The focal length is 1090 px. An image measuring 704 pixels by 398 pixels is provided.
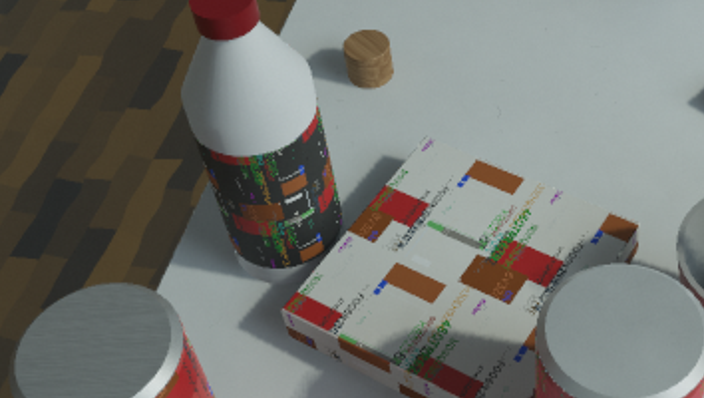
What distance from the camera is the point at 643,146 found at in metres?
0.654

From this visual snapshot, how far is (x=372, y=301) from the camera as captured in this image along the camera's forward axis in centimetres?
57.4

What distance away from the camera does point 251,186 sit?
0.560m

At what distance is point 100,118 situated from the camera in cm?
198.8

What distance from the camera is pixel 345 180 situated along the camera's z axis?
2.194 feet

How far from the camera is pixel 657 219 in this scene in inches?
24.26

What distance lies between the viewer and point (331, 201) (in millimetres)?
601

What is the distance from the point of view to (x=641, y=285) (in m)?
0.457
